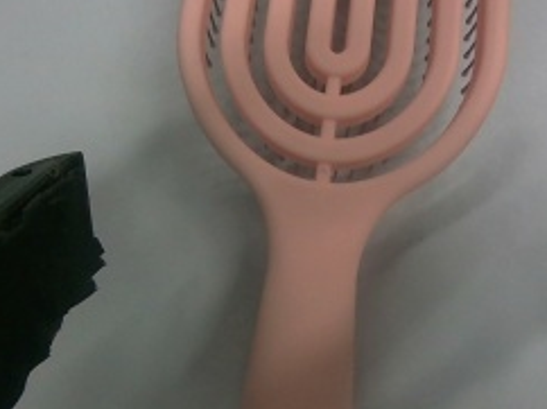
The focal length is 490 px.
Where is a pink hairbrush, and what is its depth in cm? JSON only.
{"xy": [356, 75], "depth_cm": 11.3}
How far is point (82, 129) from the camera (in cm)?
14.6
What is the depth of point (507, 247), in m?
0.128
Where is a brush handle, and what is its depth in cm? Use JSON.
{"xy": [299, 387], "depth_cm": 10.0}
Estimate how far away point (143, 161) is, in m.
0.142
